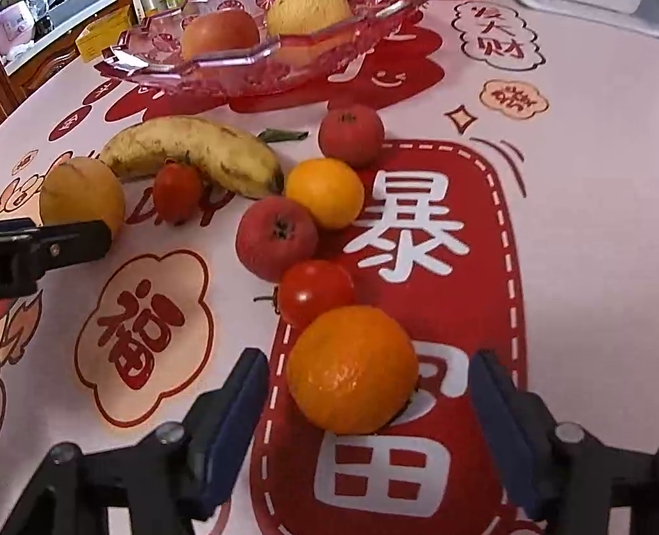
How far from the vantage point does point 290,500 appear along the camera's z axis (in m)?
0.114

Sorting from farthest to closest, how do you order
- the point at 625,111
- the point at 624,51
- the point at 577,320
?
the point at 624,51
the point at 625,111
the point at 577,320

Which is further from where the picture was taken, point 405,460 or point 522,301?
point 522,301

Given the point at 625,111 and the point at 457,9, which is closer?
the point at 625,111

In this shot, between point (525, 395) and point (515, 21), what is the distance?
0.421 meters

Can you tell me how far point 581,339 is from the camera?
0.128 m

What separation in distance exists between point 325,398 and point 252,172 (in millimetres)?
117

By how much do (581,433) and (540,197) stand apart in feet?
0.456

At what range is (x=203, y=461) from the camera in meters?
0.071

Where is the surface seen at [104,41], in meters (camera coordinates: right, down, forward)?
(-0.404, -0.381, 0.515)

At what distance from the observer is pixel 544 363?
0.127m

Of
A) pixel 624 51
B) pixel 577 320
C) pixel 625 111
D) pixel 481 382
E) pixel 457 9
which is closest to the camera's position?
pixel 481 382

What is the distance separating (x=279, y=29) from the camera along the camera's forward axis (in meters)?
0.279

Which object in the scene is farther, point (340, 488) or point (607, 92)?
point (607, 92)

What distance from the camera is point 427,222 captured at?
17.6 cm

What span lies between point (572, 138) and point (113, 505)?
27.3cm

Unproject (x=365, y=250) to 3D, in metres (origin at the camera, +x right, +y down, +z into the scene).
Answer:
(0.016, -0.008, 0.172)

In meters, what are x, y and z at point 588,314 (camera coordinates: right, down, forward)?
(0.105, 0.020, 0.133)

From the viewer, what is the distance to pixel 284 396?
0.452ft

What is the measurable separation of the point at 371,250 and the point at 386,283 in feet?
0.061

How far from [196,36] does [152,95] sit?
9.4cm

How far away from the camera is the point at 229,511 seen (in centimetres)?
11.4

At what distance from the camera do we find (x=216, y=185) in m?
0.218
